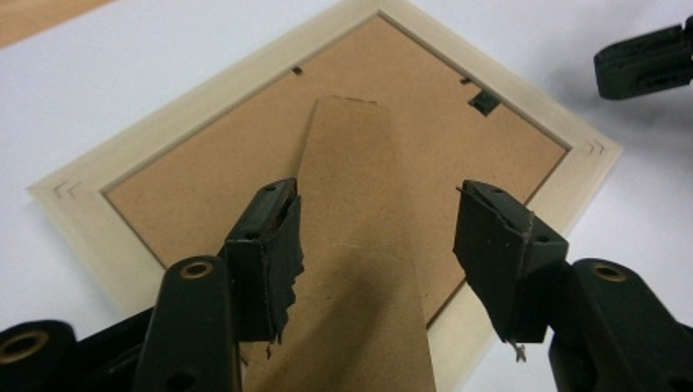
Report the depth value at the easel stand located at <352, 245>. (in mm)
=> 152 millimeters
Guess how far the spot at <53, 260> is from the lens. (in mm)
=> 170 millimeters
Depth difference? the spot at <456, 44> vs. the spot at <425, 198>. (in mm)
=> 47 millimeters
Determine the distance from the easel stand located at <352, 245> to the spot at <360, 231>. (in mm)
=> 8 millimeters
